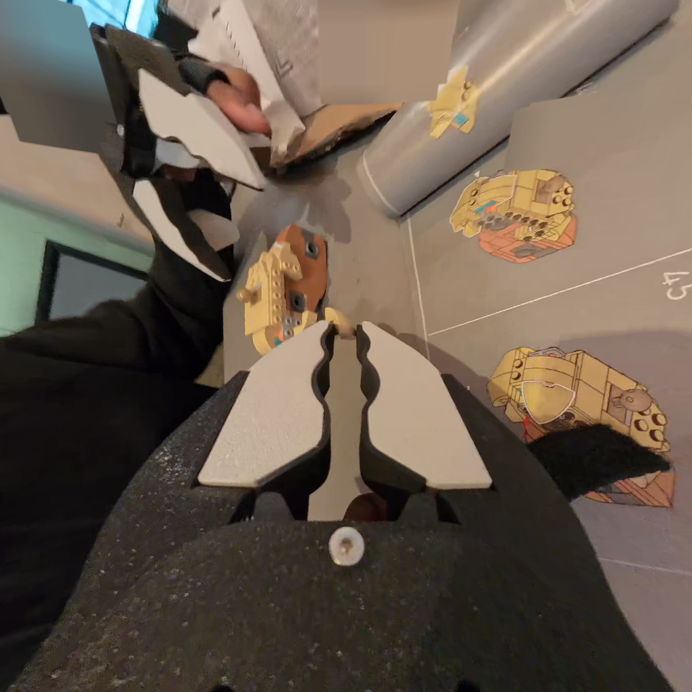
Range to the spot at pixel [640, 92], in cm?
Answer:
Around 11.3 centimeters.
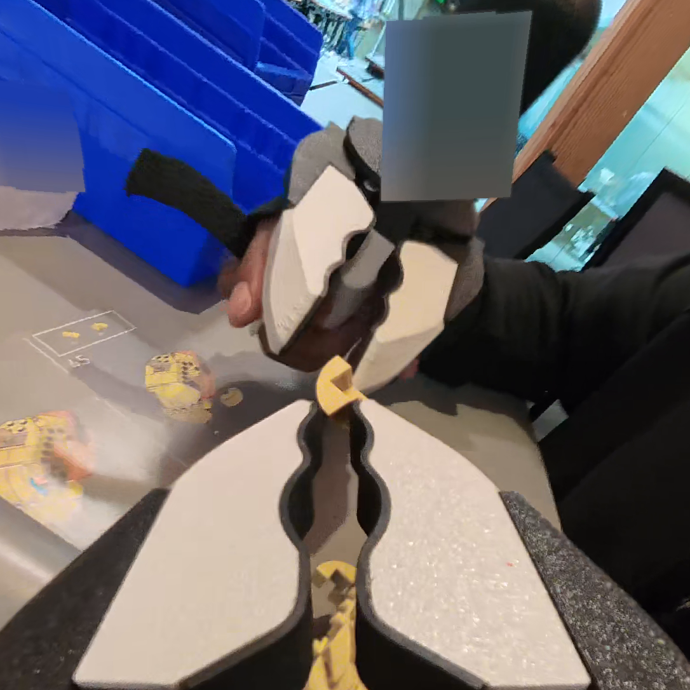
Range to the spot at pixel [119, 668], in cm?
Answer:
Around 5.7 centimeters.
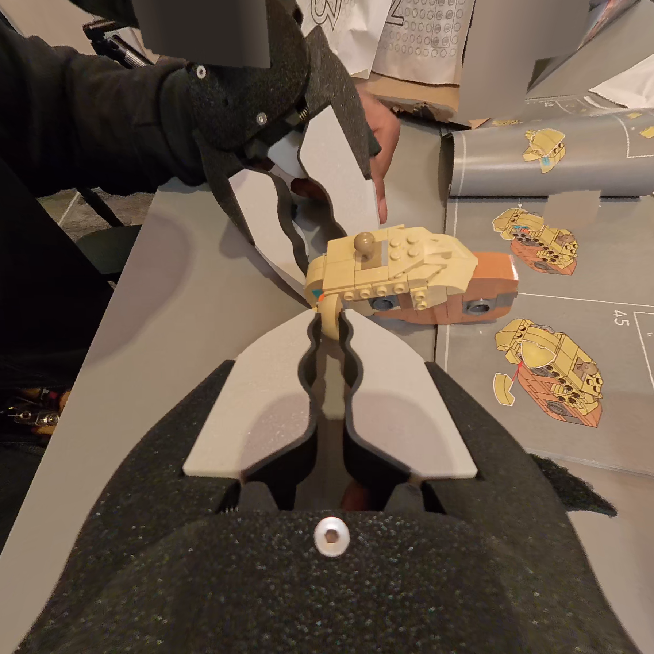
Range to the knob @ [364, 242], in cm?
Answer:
Around 13.7 centimeters.
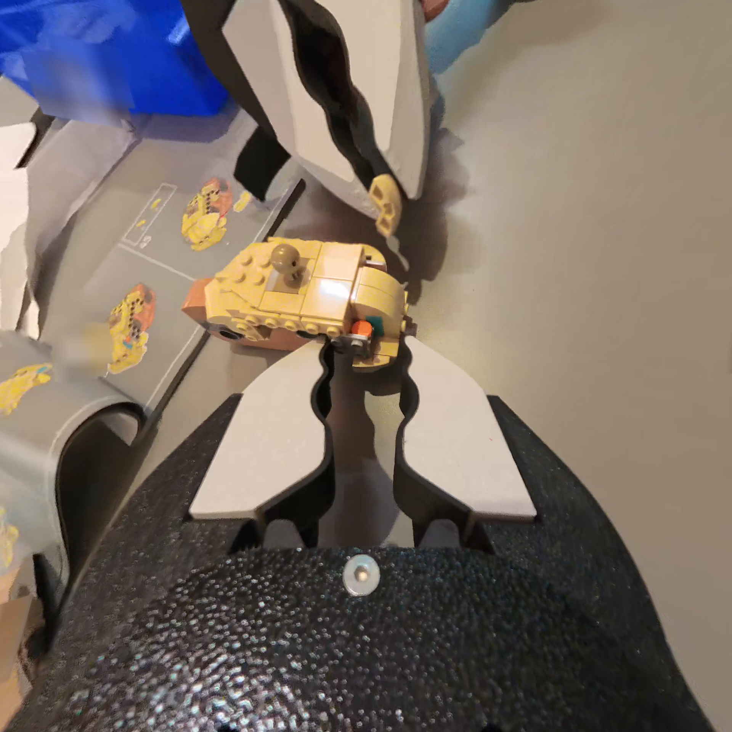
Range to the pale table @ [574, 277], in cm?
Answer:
Around 14.4 centimeters.
